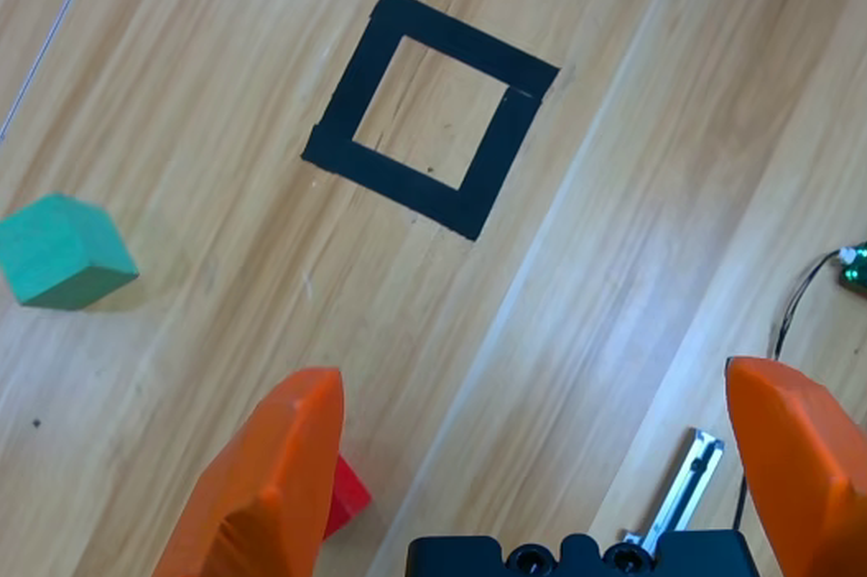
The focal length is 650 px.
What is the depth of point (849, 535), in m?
0.094
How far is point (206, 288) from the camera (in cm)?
34.0
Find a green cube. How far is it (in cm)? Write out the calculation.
Location: (60, 250)
Edges: (9, 281), (113, 226)
Size in the image = √((113 - 9)² + (281 - 226)²) = 118 px
True size ≈ 5.5 cm
Depth = focal length × true size / size in the image = 650 × 5.5 / 118 = 30.3 cm
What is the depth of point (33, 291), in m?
0.301
